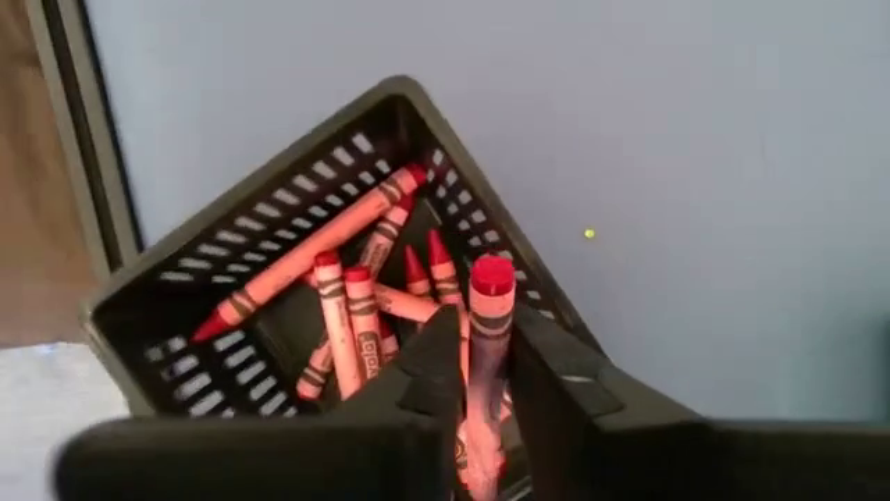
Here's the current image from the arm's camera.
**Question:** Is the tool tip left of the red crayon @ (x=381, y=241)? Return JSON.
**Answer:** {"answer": false}

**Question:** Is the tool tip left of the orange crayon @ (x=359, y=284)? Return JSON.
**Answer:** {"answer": false}

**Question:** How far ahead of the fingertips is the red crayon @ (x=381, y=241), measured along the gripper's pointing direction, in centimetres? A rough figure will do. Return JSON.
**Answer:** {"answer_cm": 5}

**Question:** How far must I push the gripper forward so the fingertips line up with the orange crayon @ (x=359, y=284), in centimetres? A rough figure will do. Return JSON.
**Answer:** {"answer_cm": 4}

